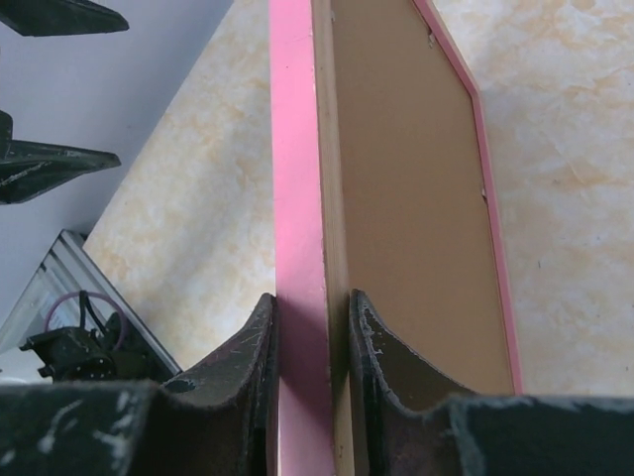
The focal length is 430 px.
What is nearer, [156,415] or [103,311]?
[156,415]

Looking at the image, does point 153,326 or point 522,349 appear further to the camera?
point 153,326

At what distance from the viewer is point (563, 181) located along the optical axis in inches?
16.10

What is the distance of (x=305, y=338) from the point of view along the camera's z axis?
123 millimetres

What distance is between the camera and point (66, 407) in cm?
3.3

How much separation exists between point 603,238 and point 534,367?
136 mm

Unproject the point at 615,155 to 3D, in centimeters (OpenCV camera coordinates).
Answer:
(28.4, -7.9, 39.3)

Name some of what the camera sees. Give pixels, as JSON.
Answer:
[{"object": "brown backing board", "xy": [406, 178]}]

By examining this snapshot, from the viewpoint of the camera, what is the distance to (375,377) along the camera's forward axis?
0.08 metres

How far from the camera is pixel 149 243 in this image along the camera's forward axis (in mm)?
649

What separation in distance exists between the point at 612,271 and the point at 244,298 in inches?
15.94

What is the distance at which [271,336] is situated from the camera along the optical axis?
0.10 m

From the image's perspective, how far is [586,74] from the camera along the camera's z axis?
418mm

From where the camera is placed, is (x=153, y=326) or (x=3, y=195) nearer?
(x=3, y=195)

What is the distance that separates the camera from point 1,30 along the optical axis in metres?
0.54

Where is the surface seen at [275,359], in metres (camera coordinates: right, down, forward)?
(-0.008, 0.025, 0.087)

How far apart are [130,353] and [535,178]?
1.761 ft

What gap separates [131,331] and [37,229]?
0.855 ft
